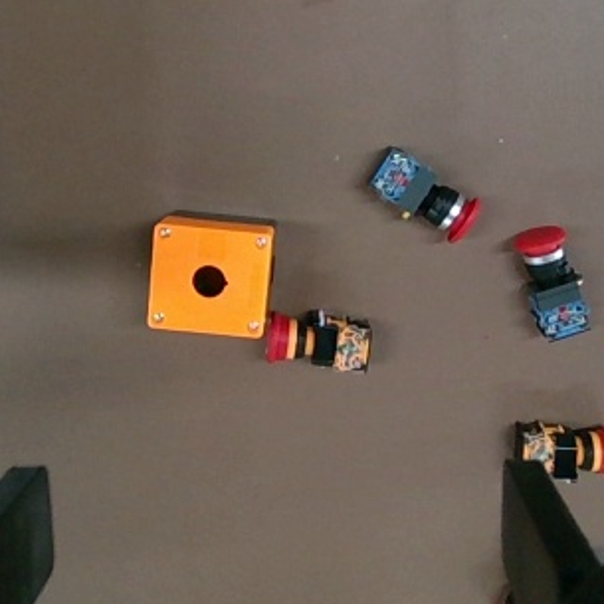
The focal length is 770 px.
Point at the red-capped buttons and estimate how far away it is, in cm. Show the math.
Pixel: (561, 450)
Edges: (565, 481), (569, 425)
Span in pixels = √((569 − 565)² + (481 − 425)²) = 56 px
Real span ≈ 4.0 cm
Distance from the camera = focal length × real span ÷ span in pixels = 770 × 4.0 ÷ 56 = 55.0 cm
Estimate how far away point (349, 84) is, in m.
0.553
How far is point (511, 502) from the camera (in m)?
0.141
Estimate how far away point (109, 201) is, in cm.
56.1
